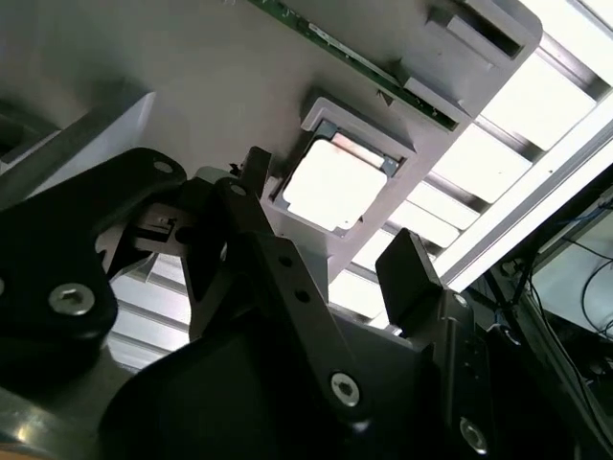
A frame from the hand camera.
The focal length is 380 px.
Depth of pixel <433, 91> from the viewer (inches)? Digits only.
6.2

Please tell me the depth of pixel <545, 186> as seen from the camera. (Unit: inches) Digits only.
8.5

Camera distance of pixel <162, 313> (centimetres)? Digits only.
28.8

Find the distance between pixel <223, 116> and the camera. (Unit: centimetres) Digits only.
18.9

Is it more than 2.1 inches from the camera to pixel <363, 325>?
yes

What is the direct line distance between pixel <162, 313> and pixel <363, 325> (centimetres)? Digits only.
23.7

